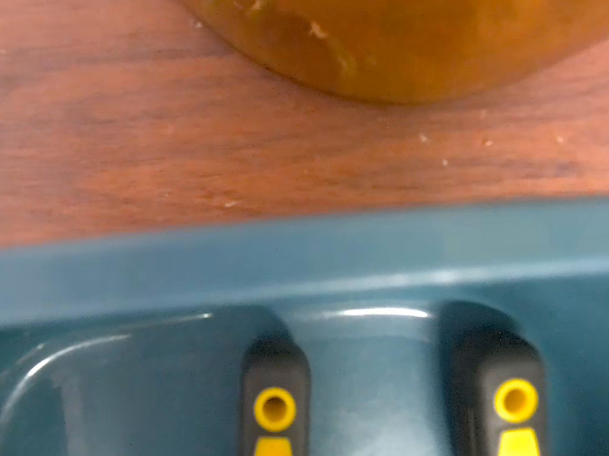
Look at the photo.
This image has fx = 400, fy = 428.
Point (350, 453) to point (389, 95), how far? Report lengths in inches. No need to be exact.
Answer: Best guess: 3 inches.
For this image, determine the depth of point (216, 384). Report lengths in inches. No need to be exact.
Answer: Close to 4 inches.
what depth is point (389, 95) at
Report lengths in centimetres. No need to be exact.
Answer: Roughly 10 centimetres.
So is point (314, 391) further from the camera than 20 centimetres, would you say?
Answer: nope
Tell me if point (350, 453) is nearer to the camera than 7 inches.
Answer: yep
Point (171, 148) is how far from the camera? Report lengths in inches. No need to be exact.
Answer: It's roughly 4 inches from the lens.
